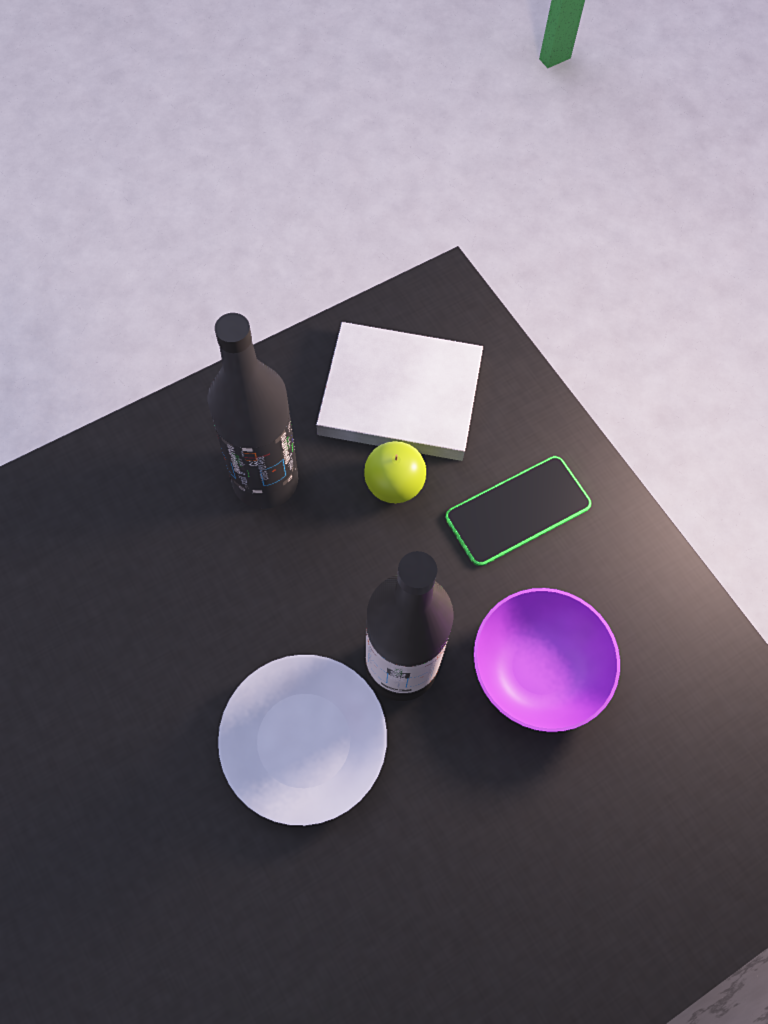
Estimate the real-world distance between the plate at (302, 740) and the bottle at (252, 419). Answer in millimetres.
approx. 331 millimeters
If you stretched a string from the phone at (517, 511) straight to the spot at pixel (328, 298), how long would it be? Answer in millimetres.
approx. 1217 millimeters
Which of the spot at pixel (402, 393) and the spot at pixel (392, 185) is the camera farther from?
the spot at pixel (392, 185)
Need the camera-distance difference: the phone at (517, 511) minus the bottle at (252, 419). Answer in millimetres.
approx. 176 millimeters
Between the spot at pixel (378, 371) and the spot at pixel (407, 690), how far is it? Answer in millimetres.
approx. 385 millimeters
